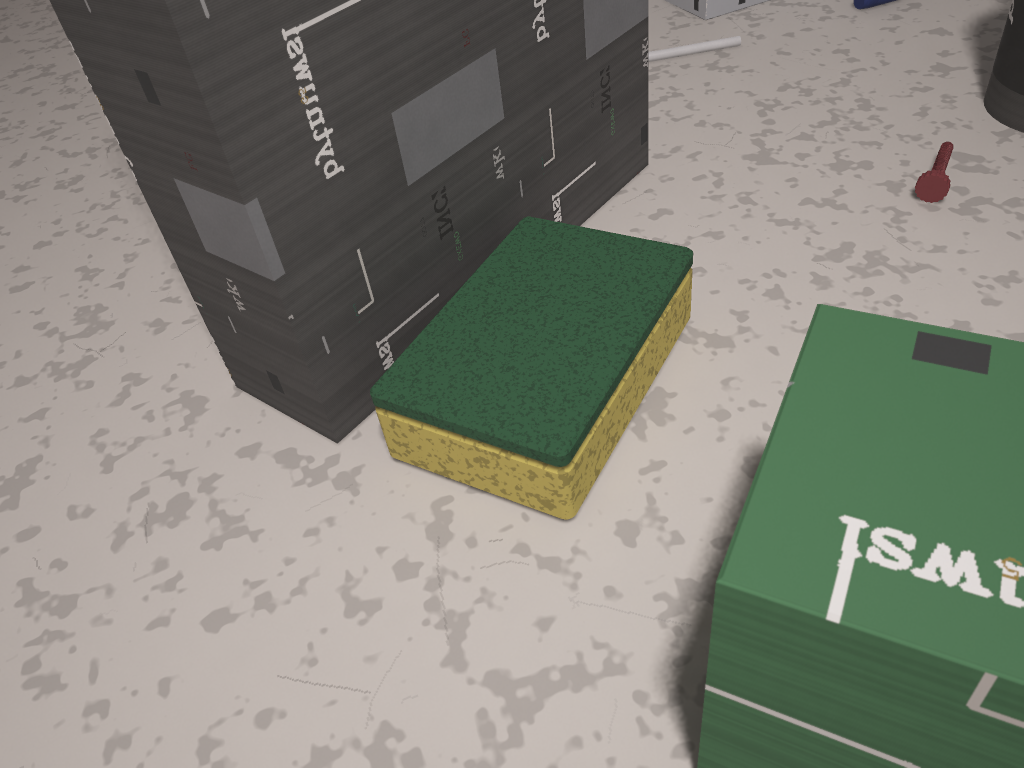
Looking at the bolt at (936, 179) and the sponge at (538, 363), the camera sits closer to the sponge.
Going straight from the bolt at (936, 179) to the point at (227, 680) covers 30.0 cm.
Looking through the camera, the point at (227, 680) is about 20.6 cm away.
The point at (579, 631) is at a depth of 20.5 cm.
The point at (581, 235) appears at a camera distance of 27.9 cm.
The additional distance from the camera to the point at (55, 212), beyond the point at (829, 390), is 24.9 cm.
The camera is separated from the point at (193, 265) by 24.4 cm.
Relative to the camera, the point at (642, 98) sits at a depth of 34.0 cm.
